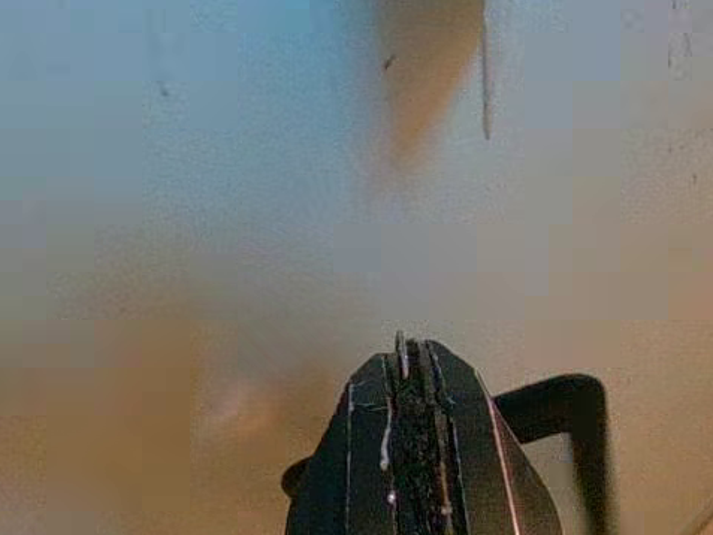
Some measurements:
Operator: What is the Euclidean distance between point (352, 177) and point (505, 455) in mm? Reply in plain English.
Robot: The estimated distance from point (505, 455) to point (352, 177) is 60 mm.
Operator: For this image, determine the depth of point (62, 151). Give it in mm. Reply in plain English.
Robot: As far as I can tell, point (62, 151) is 84 mm from the camera.
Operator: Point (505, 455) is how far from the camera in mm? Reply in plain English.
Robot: From the lens, point (505, 455) is about 74 mm away.
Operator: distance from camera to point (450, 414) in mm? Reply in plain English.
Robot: The image puts point (450, 414) at a depth of 79 mm.
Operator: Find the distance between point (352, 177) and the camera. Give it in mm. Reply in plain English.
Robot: From the viewpoint of this photo, point (352, 177) is 115 mm away.
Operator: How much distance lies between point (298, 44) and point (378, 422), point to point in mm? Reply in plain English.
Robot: Measured point to point, point (298, 44) and point (378, 422) are 60 mm apart.
